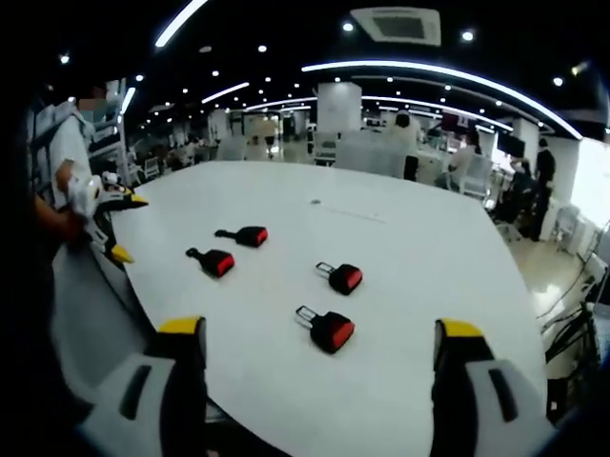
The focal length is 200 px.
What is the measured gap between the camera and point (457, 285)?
32.8 cm

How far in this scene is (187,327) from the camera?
83 mm

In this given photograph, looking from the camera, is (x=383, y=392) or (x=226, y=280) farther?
(x=226, y=280)

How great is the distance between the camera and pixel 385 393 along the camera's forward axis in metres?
0.174

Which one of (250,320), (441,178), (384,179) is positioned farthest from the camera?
(441,178)

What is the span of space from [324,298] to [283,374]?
5.84 inches

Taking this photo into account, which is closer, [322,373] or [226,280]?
[322,373]

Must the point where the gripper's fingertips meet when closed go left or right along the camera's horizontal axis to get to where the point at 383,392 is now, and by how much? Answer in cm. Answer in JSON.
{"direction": "right", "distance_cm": 8.2}

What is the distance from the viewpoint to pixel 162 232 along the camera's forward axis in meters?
0.516

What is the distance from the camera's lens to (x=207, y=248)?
446mm

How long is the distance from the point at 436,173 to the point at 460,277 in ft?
9.723

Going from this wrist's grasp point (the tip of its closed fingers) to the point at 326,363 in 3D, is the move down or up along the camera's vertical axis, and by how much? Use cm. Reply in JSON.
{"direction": "down", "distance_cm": 10.7}

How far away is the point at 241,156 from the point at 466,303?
1.863m

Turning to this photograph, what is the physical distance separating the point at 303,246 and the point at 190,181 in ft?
3.487

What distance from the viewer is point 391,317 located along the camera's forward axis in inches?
11.11

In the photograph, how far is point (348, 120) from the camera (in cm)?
485.1

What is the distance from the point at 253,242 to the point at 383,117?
21.323 ft

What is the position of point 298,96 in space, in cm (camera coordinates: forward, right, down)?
(545.7, -46.2, -444.9)

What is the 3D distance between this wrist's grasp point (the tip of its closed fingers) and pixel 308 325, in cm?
16.9

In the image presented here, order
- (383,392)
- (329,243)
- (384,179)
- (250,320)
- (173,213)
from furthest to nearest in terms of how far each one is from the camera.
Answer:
(384,179)
(173,213)
(329,243)
(250,320)
(383,392)

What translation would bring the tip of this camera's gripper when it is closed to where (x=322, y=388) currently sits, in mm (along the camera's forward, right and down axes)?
(63, 8, 126)

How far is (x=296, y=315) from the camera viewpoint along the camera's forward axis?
29.2cm

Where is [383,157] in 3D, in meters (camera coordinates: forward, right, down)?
(1.122, 0.434, -0.464)

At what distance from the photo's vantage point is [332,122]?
502.0 cm

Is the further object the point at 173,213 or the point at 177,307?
the point at 173,213

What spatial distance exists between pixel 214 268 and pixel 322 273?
20.9cm

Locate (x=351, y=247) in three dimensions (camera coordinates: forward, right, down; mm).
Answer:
(458, 88, 33)
